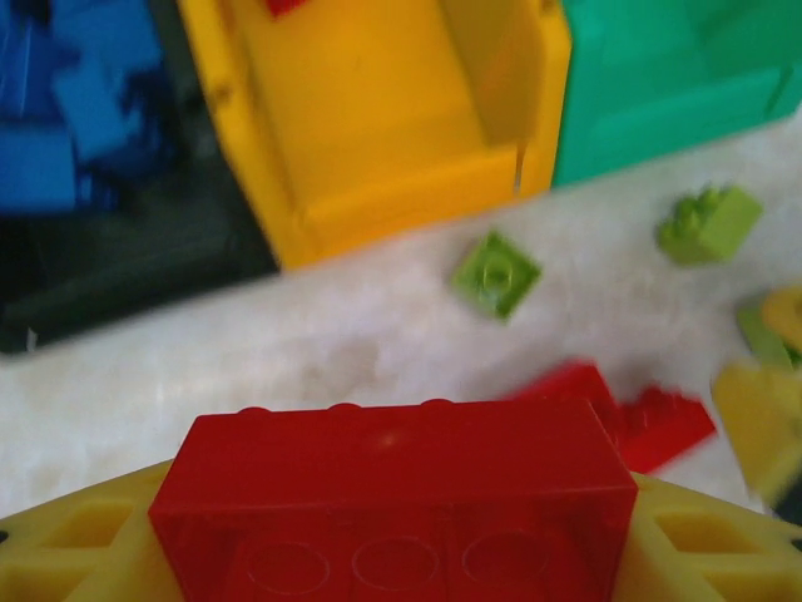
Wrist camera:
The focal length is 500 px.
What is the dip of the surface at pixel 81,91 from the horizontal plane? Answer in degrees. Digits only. 32
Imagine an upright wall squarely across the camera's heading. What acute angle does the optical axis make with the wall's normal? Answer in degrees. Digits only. 85
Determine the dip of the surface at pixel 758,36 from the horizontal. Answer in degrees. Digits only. 84
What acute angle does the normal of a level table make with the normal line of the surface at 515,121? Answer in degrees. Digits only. 89
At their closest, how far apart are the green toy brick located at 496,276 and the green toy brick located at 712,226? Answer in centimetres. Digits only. 6.9
